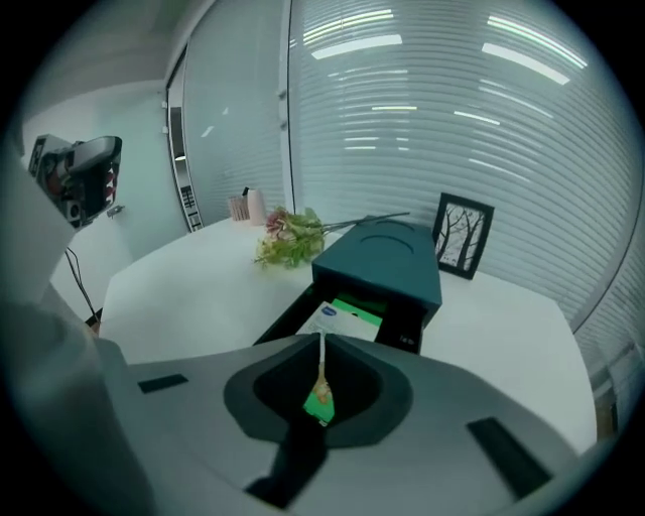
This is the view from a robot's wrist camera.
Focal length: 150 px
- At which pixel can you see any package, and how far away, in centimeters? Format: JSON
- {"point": [347, 318], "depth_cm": 17.2}
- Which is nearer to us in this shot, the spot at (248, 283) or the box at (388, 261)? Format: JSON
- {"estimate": "box at (388, 261)"}
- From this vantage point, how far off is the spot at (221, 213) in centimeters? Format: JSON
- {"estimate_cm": 81.2}
